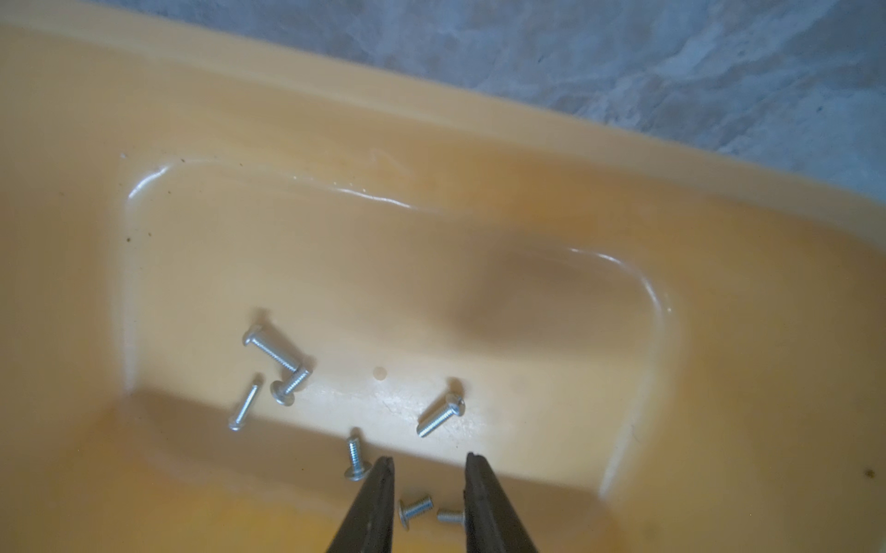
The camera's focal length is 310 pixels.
Only counting the approach direction, the small silver screw @ <453, 408> is forward of the fingertip plane by 4 centimetres.
The horizontal offset in the image from the tool tip to the small silver screw @ <453, 408> is 1 centimetre right.
